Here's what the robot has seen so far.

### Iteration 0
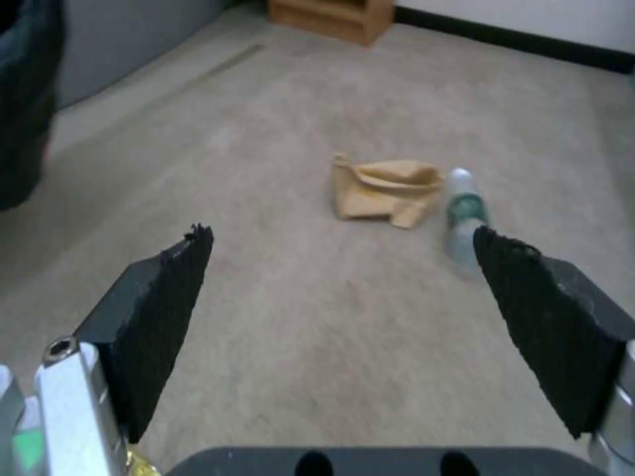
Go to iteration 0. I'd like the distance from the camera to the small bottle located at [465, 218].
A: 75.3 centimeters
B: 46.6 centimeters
B
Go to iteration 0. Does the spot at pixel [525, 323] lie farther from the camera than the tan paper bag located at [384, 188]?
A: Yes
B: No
B

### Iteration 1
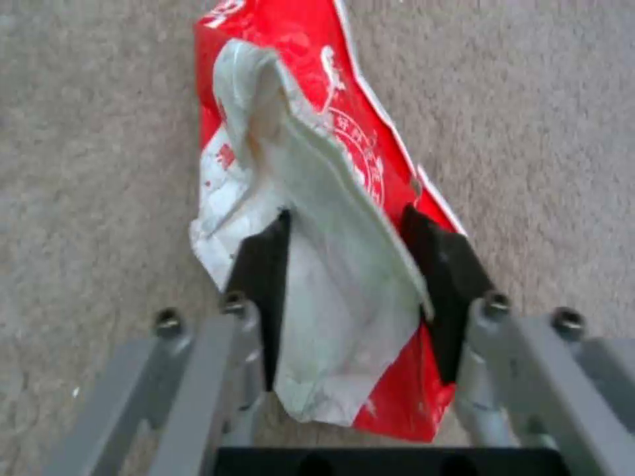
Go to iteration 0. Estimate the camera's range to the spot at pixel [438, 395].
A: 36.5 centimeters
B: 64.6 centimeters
A

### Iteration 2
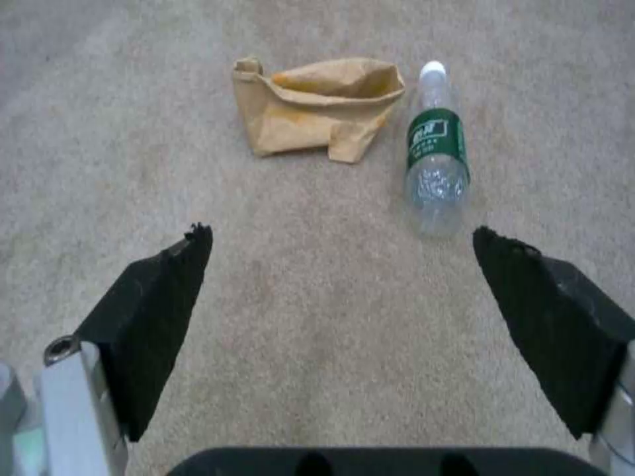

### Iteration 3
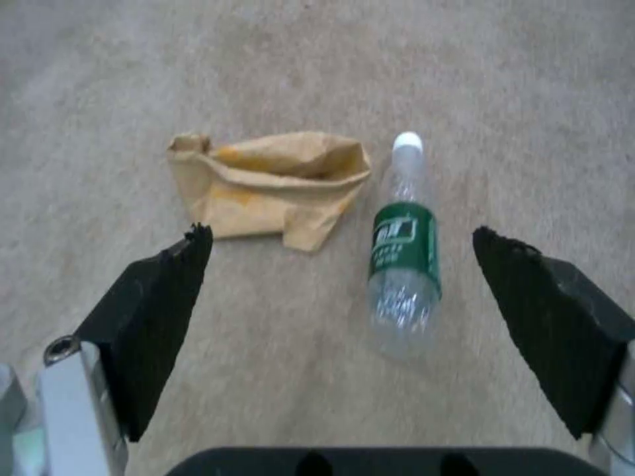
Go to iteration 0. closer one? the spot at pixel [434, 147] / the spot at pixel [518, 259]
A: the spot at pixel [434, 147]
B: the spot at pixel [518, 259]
B
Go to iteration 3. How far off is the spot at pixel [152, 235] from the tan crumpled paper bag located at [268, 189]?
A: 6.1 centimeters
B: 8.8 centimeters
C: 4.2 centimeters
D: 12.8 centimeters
D
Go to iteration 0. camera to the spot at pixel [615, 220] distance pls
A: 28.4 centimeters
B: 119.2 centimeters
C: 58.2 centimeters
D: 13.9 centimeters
C
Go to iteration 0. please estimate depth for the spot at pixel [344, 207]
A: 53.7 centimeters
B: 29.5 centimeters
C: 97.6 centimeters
A
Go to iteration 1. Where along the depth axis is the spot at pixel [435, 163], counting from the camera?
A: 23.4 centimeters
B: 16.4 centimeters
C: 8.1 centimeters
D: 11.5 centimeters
B
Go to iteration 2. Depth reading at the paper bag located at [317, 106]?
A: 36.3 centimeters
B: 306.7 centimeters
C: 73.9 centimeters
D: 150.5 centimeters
A
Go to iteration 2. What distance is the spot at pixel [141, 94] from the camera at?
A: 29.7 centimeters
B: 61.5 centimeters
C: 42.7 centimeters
C
